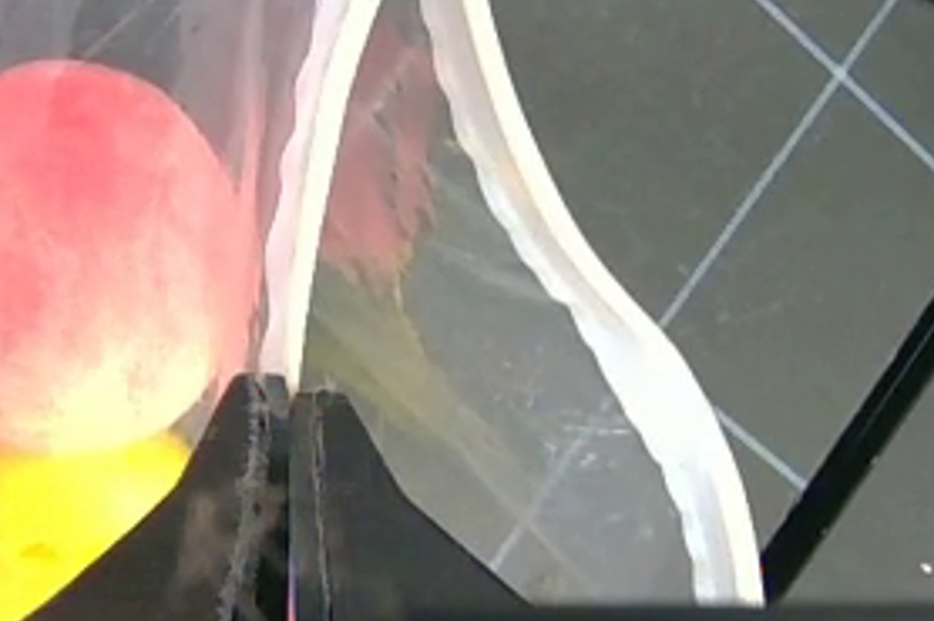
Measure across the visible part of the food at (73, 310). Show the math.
True span ≈ 5.5 cm
Endpoints: (34, 452), (139, 77)
Span in the image = √((139 - 34)² + (452 - 77)²) = 389 px
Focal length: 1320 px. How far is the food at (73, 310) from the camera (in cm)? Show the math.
Depth = focal length · true span / span in the image = 1320 · 5.5 / 389 = 18.7 cm
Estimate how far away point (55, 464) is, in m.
0.185
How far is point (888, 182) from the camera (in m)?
0.402
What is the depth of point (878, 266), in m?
0.403
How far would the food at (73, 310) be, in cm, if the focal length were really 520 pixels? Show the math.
Depth = focal length · true span / span in the image = 520 · 5.5 / 389 = 7.4 cm
